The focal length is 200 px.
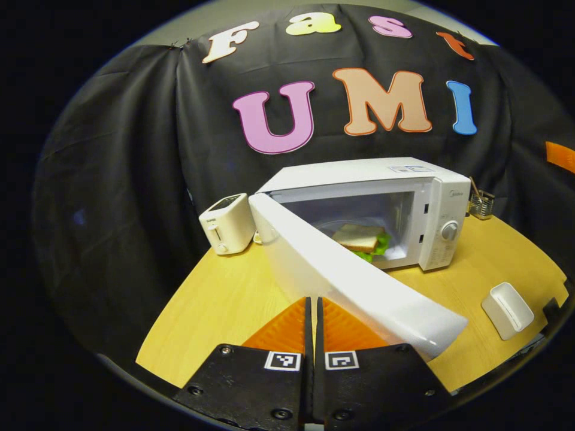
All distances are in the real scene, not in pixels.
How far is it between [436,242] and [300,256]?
0.970 ft

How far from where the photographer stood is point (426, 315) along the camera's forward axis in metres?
0.08

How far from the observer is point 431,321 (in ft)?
0.24

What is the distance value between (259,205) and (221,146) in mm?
530

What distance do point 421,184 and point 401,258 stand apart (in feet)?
0.62

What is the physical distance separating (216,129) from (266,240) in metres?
0.60

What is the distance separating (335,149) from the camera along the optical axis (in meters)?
0.61

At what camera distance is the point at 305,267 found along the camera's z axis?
0.567 ft

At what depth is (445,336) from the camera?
5.8cm

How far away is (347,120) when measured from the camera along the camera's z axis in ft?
1.79

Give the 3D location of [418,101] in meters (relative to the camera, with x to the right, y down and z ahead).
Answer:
(0.444, -0.475, 0.442)

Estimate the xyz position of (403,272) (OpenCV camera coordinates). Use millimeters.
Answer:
(256, 147, 354)

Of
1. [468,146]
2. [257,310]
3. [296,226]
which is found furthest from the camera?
[468,146]

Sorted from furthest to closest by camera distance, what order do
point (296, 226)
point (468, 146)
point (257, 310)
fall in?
point (468, 146) → point (257, 310) → point (296, 226)

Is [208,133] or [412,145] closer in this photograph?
[412,145]

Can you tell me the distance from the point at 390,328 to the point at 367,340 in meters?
0.02

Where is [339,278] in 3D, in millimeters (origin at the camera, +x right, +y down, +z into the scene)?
(38, 53, 132)

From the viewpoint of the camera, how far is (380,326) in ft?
0.30

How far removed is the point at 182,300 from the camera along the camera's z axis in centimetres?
40.2

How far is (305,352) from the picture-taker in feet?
0.24

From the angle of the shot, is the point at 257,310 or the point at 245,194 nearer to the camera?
the point at 257,310

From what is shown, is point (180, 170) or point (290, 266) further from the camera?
point (180, 170)

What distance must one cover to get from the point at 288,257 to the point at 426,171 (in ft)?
1.00
